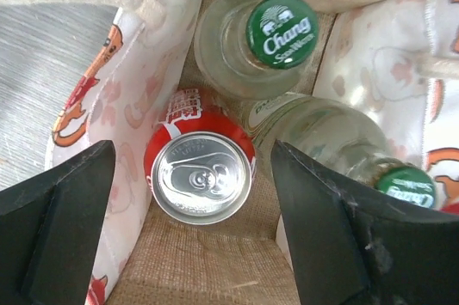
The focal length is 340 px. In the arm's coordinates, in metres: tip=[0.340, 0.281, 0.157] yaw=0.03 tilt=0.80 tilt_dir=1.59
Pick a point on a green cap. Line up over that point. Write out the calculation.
Green cap: pixel (282, 23)
Where the gripper would land: (192, 138)
Offset right in the image ≈ 0.034 m
Offset up in the image ≈ 0.050 m
Image right, in the arm's axes = (cos(yaw), sin(yaw)) = (cos(0.03), sin(0.03)) = (1.000, 0.030)
Image up, in the arm's axes = (-sin(yaw), cos(yaw)) = (-0.030, 1.000)
Move = offset right × image right + offset up × image up = 0.034 × (1.000, 0.030) + 0.050 × (-0.030, 1.000) = (0.033, 0.051) m
New position = tip + move = (0.340, 0.281) + (0.033, 0.051) = (0.373, 0.332) m
Length of the move = √(0.033² + 0.051²) = 0.061 m
Lined up to begin with (within 0.02 m)? 0.061 ≥ 0.02, so no
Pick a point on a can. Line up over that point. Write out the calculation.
Can: pixel (200, 154)
Where the gripper would land: (192, 138)
Offset right in the image ≈ 0.005 m
Offset up in the image ≈ -0.008 m
Image right, in the arm's axes = (cos(yaw), sin(yaw)) = (cos(0.03), sin(0.03)) = (1.000, 0.030)
Image up, in the arm's axes = (-sin(yaw), cos(yaw)) = (-0.030, 1.000)
Move = offset right × image right + offset up × image up = 0.005 × (1.000, 0.030) + (-0.008) × (-0.030, 1.000) = (0.005, -0.008) m
New position = tip + move = (0.340, 0.281) + (0.005, -0.008) = (0.345, 0.273) m
Length of the move = √(0.005² + (-0.008)²) = 0.009 m
Lined up to begin with (within 0.02 m)? 0.009 < 0.02, so yes
